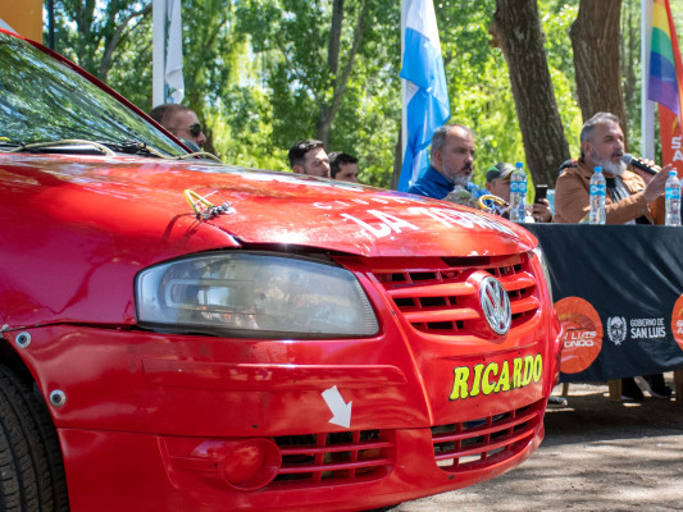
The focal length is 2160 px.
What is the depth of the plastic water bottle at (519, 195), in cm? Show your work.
Opposite edges: (518, 161), (517, 222)
Physical size ~ 35.4 cm
Size in the image = sqrt((518 - 517)**2 + (222 - 161)**2) = 61 px
Distance = focal length * physical size / size in the image = 2160 * 35.4 / 61 = 1253.5 cm
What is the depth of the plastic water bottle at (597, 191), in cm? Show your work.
Opposite edges: (598, 166), (597, 224)
Physical size ~ 34.2 cm
Size in the image = sqrt((598 - 597)**2 + (224 - 166)**2) = 58 px
Distance = focal length * physical size / size in the image = 2160 * 34.2 / 58 = 1273.7 cm
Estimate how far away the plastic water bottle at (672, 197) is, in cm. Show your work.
Opposite edges: (673, 168), (672, 226)
Physical size ~ 34.7 cm
Size in the image = sqrt((673 - 672)**2 + (226 - 168)**2) = 58 px
Distance = focal length * physical size / size in the image = 2160 * 34.7 / 58 = 1292.3 cm
